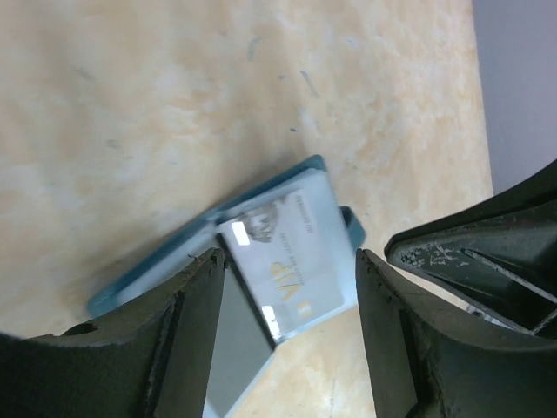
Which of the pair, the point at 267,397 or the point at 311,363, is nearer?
the point at 267,397

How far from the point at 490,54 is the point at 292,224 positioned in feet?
1.63

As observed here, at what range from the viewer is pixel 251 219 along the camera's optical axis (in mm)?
212

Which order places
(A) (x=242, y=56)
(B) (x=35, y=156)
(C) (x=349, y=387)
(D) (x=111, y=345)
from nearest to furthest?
(D) (x=111, y=345) → (B) (x=35, y=156) → (A) (x=242, y=56) → (C) (x=349, y=387)

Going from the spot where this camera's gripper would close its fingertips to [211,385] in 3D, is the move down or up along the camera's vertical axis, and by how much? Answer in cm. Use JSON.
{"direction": "down", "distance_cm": 7.2}

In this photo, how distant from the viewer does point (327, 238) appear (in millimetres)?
229

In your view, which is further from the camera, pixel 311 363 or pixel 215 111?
pixel 311 363

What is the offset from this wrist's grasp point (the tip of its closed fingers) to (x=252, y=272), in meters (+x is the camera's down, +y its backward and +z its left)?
(0.017, -0.068, 0.019)

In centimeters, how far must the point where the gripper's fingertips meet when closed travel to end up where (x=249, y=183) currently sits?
9.3

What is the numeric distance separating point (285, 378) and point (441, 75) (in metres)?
0.37

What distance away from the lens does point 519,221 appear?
0.16 metres

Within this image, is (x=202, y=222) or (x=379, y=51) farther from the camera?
(x=379, y=51)

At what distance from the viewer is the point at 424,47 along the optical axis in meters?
0.40

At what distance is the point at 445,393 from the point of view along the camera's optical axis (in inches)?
2.50

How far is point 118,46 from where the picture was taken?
0.18m

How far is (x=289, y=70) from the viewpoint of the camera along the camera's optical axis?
25.5 centimetres

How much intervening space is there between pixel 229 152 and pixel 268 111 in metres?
0.04

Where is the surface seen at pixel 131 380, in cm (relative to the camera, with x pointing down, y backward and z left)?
(2.9, -6.4, 2.5)

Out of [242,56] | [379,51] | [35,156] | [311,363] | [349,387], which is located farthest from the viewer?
[379,51]

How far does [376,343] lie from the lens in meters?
0.11

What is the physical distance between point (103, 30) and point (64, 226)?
0.09m

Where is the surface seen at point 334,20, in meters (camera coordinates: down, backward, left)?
(-0.146, -0.288, -0.044)

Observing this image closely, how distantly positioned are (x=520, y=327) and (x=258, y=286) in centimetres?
13.8

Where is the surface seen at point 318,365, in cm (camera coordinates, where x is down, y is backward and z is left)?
(11.8, -28.2, -3.0)

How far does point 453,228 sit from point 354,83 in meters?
0.17

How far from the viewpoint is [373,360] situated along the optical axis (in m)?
0.12

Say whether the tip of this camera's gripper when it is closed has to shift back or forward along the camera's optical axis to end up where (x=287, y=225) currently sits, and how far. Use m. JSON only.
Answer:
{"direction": "forward", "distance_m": 0.070}
